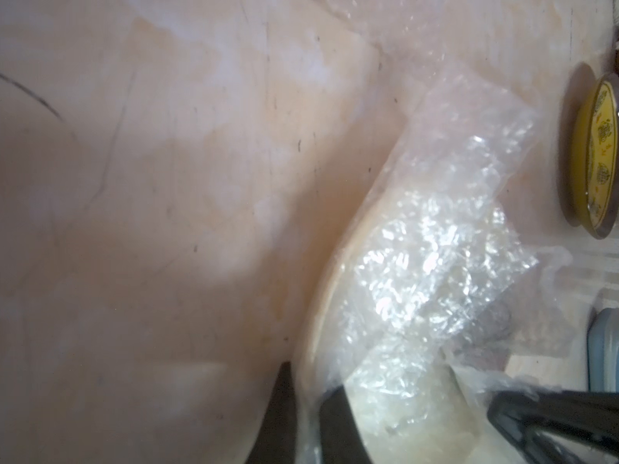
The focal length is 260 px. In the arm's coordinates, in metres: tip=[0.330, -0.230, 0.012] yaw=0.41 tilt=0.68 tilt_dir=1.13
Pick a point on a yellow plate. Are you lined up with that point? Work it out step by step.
Yellow plate: pixel (599, 136)
Going straight down, the gripper lands at: (302, 374)
Error right in the image ≈ 0.314 m
Error up in the image ≈ 0.124 m
Image right, in the arm's axes = (cos(yaw), sin(yaw)) = (cos(0.41), sin(0.41)) = (0.917, 0.399)
Image up, in the arm's axes = (-sin(yaw), cos(yaw)) = (-0.399, 0.917)
Move = error right × image right + error up × image up = 0.314 × (0.917, 0.399) + 0.124 × (-0.399, 0.917) = (0.238, 0.239) m
Goal = tip + move = (0.330, -0.230) + (0.238, 0.239) = (0.568, 0.009) m
Length of the move = √(0.238² + 0.239²) = 0.337 m
Lined up (within 0.02 m)? 0.337 ≥ 0.02, so no
